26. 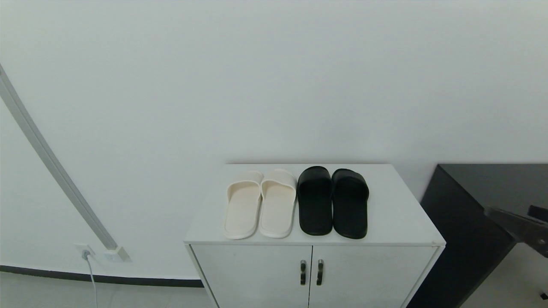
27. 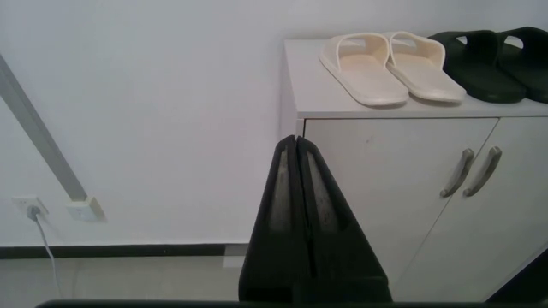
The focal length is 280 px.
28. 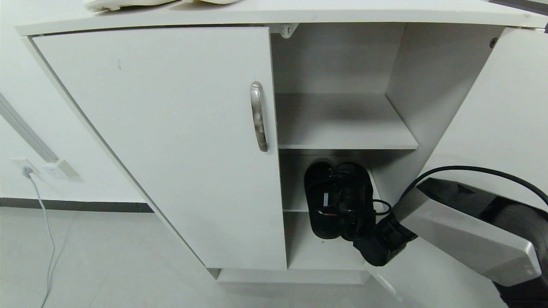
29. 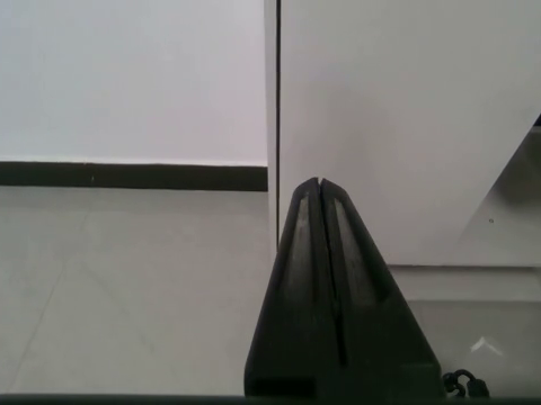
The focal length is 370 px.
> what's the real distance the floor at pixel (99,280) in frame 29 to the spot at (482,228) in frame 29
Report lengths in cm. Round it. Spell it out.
Fifty-six centimetres
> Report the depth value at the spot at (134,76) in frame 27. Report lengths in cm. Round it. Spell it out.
Forty-nine centimetres
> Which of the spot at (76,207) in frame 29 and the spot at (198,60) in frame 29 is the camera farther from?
The spot at (76,207) in frame 29
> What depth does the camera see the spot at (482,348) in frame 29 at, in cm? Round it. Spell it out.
Fifty-one centimetres
